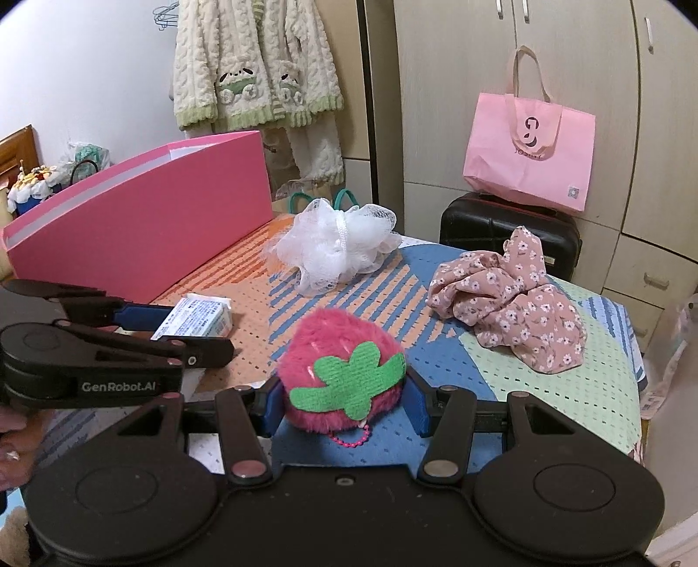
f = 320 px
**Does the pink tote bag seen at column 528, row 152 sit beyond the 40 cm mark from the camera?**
yes

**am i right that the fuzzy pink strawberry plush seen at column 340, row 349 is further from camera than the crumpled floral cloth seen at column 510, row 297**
no

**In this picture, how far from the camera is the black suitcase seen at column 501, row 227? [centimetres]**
65.9 cm

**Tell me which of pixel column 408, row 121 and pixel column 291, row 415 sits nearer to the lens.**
pixel column 291, row 415

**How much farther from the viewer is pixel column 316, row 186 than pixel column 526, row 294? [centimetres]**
96.7 cm

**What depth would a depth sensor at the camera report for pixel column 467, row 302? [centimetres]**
17.9 cm

